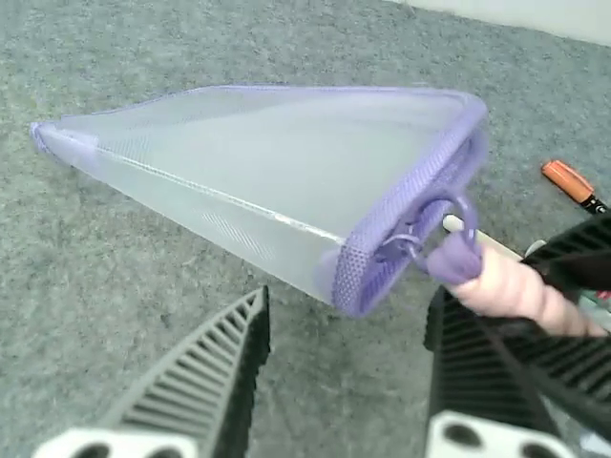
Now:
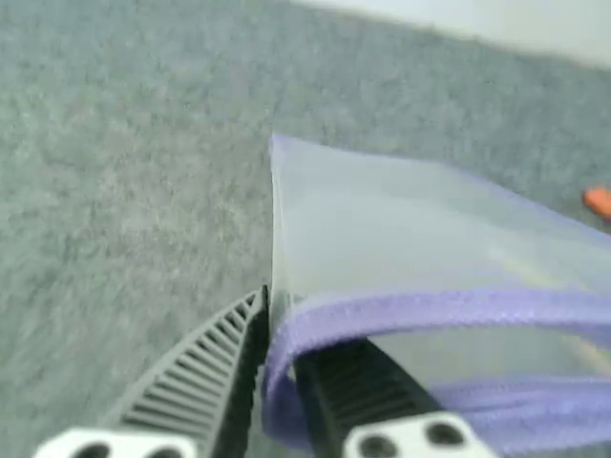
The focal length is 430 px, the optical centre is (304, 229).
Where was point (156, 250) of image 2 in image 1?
[143, 232]
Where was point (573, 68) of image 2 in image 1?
[542, 41]
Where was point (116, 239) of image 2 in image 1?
[106, 222]
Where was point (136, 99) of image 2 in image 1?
[117, 86]
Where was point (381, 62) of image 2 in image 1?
[355, 40]
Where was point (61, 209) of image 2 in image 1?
[52, 196]
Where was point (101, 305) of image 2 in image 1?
[96, 284]
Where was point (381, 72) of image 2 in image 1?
[355, 50]
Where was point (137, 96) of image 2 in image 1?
[118, 83]
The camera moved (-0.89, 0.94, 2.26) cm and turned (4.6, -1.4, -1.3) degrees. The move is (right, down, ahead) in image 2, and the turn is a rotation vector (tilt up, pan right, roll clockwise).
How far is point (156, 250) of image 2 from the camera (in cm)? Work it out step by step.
Same point in image 1: (143, 232)
Lens distortion: small
Without the rotation = (143, 232) rotated by (-4.6, 1.4, 1.3) degrees = (154, 263)
Shift in y = 263 - 250 = 13 px
Pixels from centre = 263 - 229 = 34 px
Depth = (focal length * move down - pixels from centre * move ahead) / shift = (430 * 0.94 - 34 * 2.26) / 13 = (404.2 - 76.84) / 13 = 327.36 / 13 = 25.2 cm
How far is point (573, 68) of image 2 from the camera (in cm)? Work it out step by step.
Same point in image 1: (542, 41)
Lens distortion: small
Without the rotation = (542, 41) rotated by (-4.6, 1.4, 1.3) degrees = (552, 84)
Shift in x = 552 - 573 = -21 px
Pixels from centre = 552 - 304 = 248 px
Depth = (focal length * move right - pixels from centre * move ahead) / shift = (430 * (-0.89) - 248 * 2.26) / (-21) = (-382.7 - 560.48) / (-21) = -943.18 / (-21) = 44.9 cm
